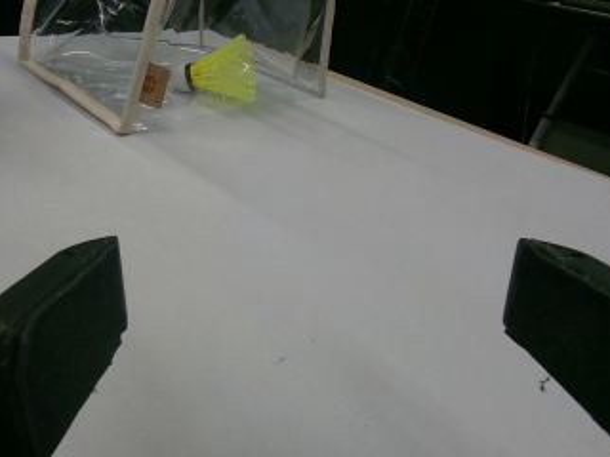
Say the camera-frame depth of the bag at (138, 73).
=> That's 303 mm.
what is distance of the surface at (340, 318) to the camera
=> Maybe 199 mm.
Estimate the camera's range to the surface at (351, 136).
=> Approximately 396 mm.
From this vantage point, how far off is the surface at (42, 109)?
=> That's 327 mm.
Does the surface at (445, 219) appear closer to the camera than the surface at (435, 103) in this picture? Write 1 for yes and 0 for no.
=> 1
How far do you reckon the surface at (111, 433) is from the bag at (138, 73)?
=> I get 258 mm.
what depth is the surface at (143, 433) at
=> 137 mm or so.
